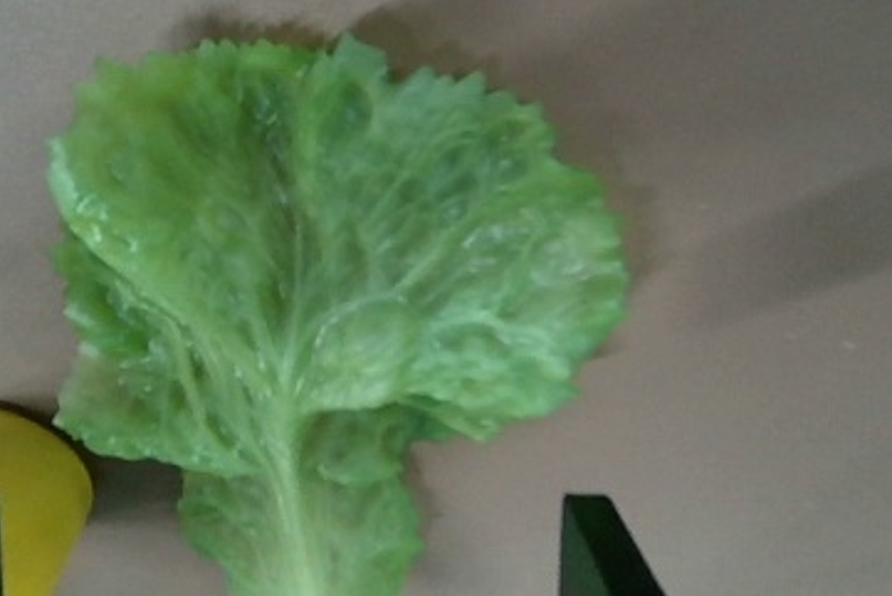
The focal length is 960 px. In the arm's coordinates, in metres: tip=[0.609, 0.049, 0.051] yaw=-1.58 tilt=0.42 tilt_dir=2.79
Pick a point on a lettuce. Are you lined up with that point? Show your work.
Lettuce: pixel (332, 263)
Going straight down, the gripper lands at: (320, 388)
Error right in the picture ~ 0.002 m
Error up in the picture ~ 0.026 m
Picture right, in the arm's axes = (cos(yaw), sin(yaw)) = (cos(-1.58), sin(-1.58)) = (-0.009, -1.000)
Picture up, in the arm's axes = (-sin(yaw), cos(yaw)) = (1.000, -0.009)
Move = error right * picture right + error up * picture up = 0.002 * (-0.009, -1.000) + 0.026 * (1.000, -0.009) = (0.026, -0.002) m
Target = tip + move = (0.609, 0.049) + (0.026, -0.002) = (0.635, 0.047) m
Distance to move = sqrt(0.026**2 + (-0.002)**2) = 0.026 m
Lined up (within 0.02 m)? 0.026 >= 0.02, so no
